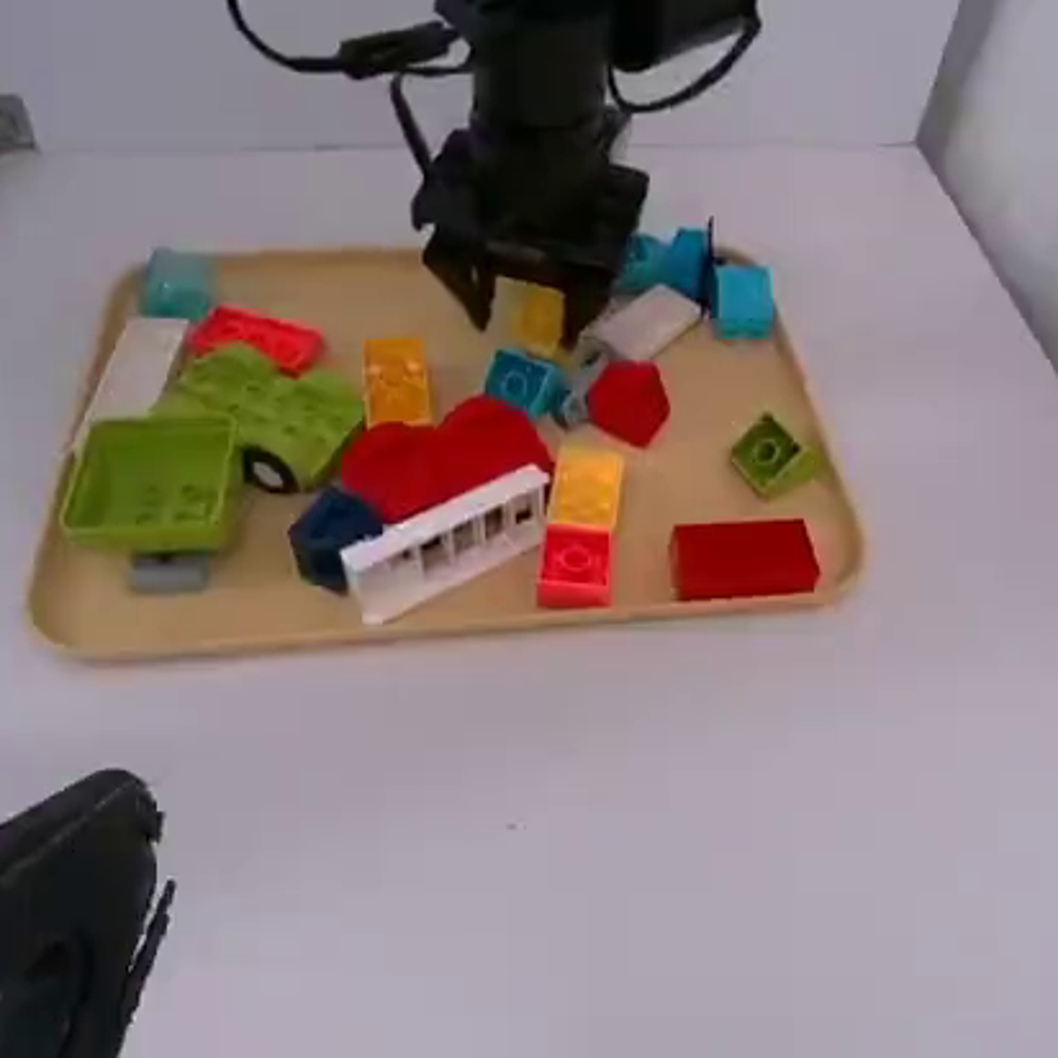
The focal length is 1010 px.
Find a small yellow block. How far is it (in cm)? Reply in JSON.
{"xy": [586, 494], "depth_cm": 47.9}
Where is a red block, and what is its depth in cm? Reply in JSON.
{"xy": [717, 558], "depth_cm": 46.4}
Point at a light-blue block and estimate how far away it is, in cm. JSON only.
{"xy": [745, 312], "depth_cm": 58.7}
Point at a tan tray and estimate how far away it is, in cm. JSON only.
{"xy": [358, 294], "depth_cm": 59.3}
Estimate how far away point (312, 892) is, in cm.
37.1
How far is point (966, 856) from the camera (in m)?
0.404
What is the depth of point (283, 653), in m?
0.436
